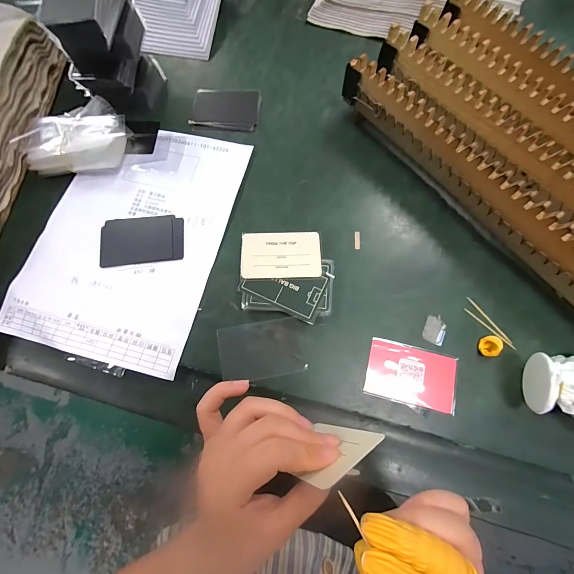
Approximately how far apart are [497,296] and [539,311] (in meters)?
0.042

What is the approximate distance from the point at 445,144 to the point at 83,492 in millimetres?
1288

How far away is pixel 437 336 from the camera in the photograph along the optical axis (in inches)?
12.62

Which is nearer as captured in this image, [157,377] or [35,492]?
[157,377]

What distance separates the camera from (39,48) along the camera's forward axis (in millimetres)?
390

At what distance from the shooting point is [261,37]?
45.3 cm

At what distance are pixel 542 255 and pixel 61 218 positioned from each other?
0.530 metres

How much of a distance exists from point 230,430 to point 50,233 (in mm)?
331

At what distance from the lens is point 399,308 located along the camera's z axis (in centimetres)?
32.8

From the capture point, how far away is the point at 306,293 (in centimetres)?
31.7

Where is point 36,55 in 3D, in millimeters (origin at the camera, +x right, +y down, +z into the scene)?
(-317, -293, 387)

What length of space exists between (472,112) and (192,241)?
0.338 metres

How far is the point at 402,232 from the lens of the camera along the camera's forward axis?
352 mm

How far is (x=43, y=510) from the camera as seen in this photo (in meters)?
0.939

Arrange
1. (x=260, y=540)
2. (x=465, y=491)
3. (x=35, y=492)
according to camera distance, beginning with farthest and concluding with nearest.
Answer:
(x=35, y=492) > (x=465, y=491) > (x=260, y=540)

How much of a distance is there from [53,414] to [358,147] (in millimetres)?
1239

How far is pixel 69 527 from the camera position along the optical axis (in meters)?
0.922

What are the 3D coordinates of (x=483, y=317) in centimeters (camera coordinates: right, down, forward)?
(20.8, 3.2, 32.4)

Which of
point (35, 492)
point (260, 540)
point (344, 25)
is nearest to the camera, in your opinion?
point (260, 540)

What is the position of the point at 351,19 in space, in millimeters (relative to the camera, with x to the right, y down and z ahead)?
(92, -384, 438)

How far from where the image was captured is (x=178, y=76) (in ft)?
1.412

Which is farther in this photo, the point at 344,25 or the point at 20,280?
the point at 344,25

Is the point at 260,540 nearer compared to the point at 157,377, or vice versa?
the point at 260,540
